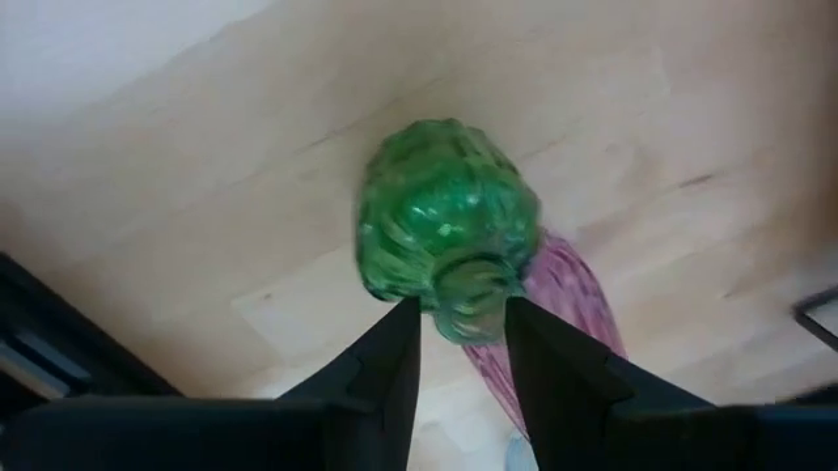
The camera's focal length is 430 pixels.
> Would the NumPy slice img[:, :img.shape[1] // 2] include the pink vase at <557, 295>?
no
> Which edge of the pink vase at <557, 295>, left or right as the camera sees it, should a person grab to hold it at the end farthest from the gripper?
right
